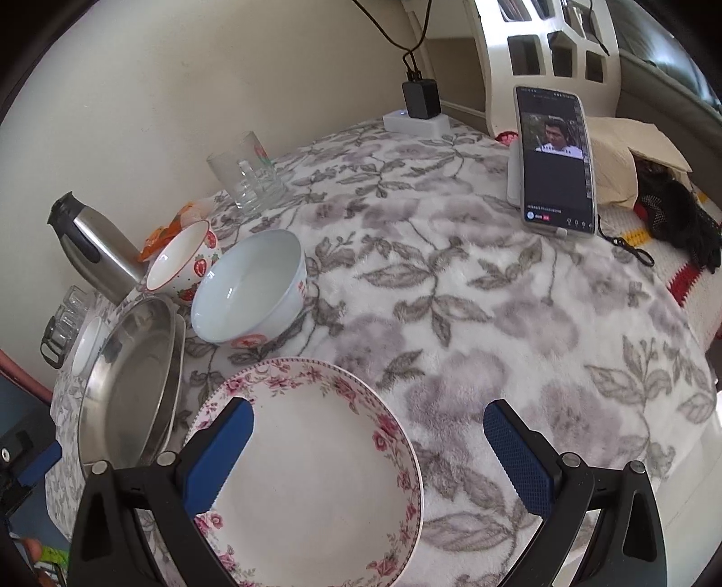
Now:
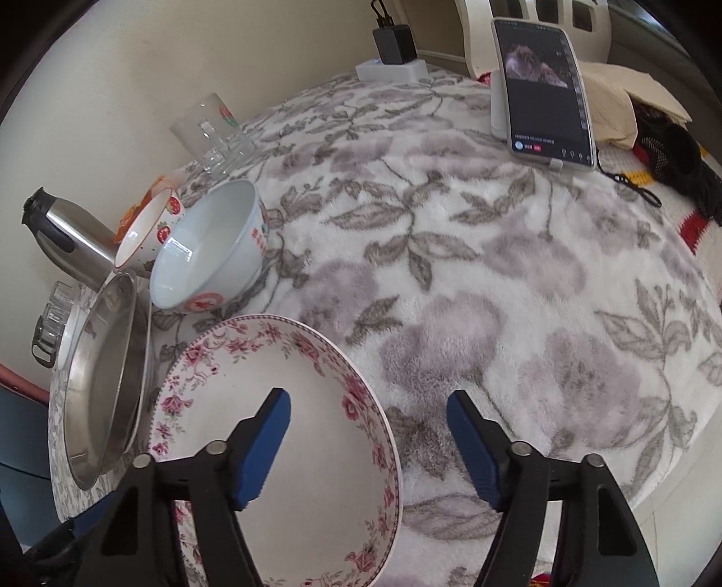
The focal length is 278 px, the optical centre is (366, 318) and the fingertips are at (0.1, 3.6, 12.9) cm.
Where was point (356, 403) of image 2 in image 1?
[386, 437]
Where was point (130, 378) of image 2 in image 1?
[166, 400]
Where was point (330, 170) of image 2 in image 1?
[362, 226]
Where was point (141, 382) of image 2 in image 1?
[173, 404]
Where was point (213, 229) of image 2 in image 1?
[253, 271]
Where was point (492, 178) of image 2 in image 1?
[505, 246]
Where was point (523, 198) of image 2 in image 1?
[531, 265]
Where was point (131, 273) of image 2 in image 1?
[166, 299]
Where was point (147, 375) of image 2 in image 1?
[178, 397]
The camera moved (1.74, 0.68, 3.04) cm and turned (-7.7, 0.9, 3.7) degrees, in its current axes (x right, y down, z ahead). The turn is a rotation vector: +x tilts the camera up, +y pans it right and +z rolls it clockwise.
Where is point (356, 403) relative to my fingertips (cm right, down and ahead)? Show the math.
In image 1: (386, 437)
Lens distortion: small
Without the rotation = (386, 437) rotated by (7.7, -0.9, -3.7) degrees = (387, 394)
Disparity in x = 387 - 356 = 31 px
Pixels from centre = 387 - 366 = 21 px
Depth = (focal length * move right - pixels from centre * move ahead) / disparity = (278 * 1.74 - 21 * 3.04) / 31 = (483.72 - 63.84) / 31 = 419.88 / 31 = 13.5 cm
Right of the camera ~ -0.5 cm
Down from the camera ~ 4.3 cm
Offset = (right, down, depth) - fingertips = (-0.5, 4.3, 13.5) - (0.1, 3.6, 12.9) = (-0.6, 0.7, 0.6) cm
If I closed now, would that point be between the fingertips? yes
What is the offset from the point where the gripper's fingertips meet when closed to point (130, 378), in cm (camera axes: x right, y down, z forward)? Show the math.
In image 1: (166, 400)
Lens distortion: too large to triangulate
Depth ~ 14.6 cm
Right of the camera ~ -17.4 cm
Down from the camera ~ 4.4 cm
Offset = (right, down, depth) - fingertips = (-17.4, 4.4, 14.6) - (0.1, 3.6, 12.9) = (-17.5, 0.8, 1.7) cm
If I closed now, would that point be between the fingertips? no
